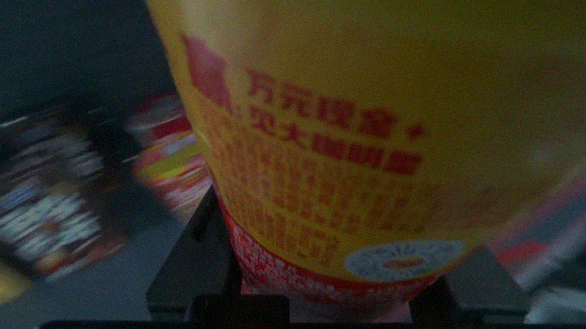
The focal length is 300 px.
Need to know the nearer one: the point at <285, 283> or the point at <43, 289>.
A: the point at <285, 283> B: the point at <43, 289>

A

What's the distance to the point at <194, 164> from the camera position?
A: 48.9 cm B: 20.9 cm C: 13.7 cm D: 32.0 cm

D

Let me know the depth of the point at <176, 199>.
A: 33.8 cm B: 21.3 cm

A

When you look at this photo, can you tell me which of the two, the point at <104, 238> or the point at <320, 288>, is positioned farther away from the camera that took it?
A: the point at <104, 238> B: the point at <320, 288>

A

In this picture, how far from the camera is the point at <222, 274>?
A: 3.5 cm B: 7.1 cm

B

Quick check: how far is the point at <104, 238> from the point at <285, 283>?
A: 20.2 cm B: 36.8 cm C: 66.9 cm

B

